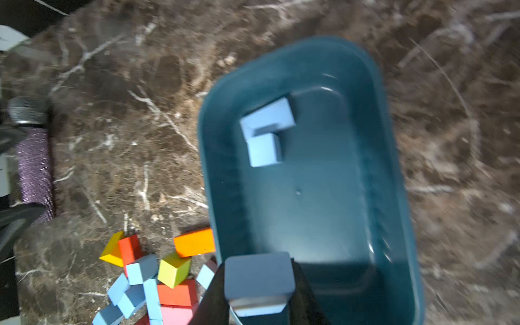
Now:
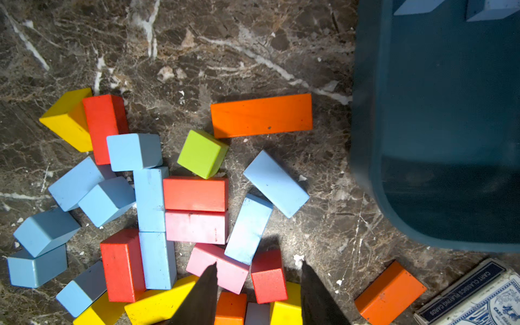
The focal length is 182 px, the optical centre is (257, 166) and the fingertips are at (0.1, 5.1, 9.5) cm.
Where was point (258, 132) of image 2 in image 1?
[200, 252]
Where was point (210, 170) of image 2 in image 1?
[174, 283]
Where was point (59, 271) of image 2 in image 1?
out of view
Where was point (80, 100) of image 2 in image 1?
[117, 241]
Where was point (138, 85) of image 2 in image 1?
[143, 226]
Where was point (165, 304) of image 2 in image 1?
out of view
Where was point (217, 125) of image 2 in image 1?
[178, 250]
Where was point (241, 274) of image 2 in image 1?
out of view
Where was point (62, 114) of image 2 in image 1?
[108, 254]
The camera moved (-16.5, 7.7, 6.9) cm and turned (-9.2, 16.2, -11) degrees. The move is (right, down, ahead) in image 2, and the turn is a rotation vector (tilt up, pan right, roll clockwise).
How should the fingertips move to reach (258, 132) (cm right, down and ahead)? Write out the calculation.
Same point in image 1: (200, 252)
Lens distortion: small
Without the rotation = (200, 252) rotated by (9.2, -16.2, 11) degrees = (127, 210)
Parallax in x = 127 - 258 = -131 px
Pixels from centre = 127 - 257 = -130 px
Depth = (focal length × move right - pixels from centre × move ahead) / parallax = (182 × (-16.5) - (-130) × 6.9) / (-131) = (-3003 - (-897)) / (-131) = -2106 / (-131) = 16.1 cm
Right of the camera ≈ 0.1 cm
Down from the camera ≈ -2.8 cm
Offset = (right, down, depth) - fingertips = (0.1, -2.8, 16.1) - (0.1, 5.1, 9.5) = (0.0, -7.9, 6.6) cm
Is that point where the fingertips would close? no
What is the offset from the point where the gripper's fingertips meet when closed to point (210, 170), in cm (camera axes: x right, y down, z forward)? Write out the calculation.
Same point in image 1: (174, 283)
Lens distortion: small
Without the rotation = (174, 283) rotated by (9.2, -16.2, 11) degrees = (90, 240)
Parallax in x = 90 - 210 = -120 px
Pixels from centre = 90 - 257 = -167 px
Depth = (focal length × move right - pixels from centre × move ahead) / parallax = (182 × (-16.5) - (-167) × 6.9) / (-120) = (-3003 - (-1152.3)) / (-120) = -1850.7 / (-120) = 15.4 cm
Right of the camera = (x - centre x) × depth / focal length = (210 - 257) × 15.4 / 182 = -4.0 cm
Down from the camera = (y - centre y) × depth / focal length = (170 - 166) × 15.4 / 182 = 0.3 cm
Offset = (right, down, depth) - fingertips = (-4.0, 0.3, 15.4) - (0.1, 5.1, 9.5) = (-4.1, -4.8, 5.9) cm
Is that point where the fingertips would close? no
